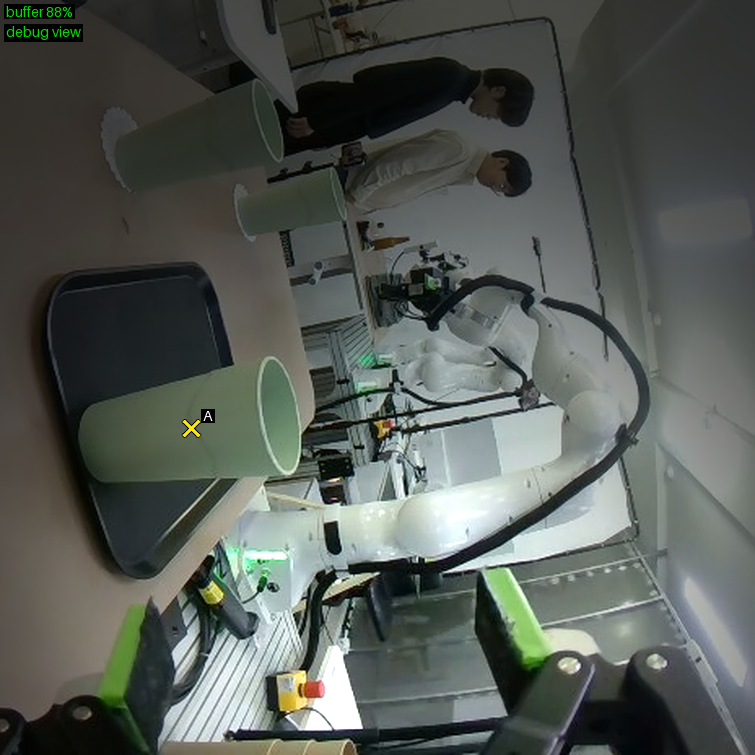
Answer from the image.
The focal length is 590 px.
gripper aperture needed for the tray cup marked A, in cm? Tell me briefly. Looks like 7.2 cm.
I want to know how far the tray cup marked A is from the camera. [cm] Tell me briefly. I'd estimate 39.3 cm.
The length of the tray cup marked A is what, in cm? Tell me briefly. It's 17.0 cm long.
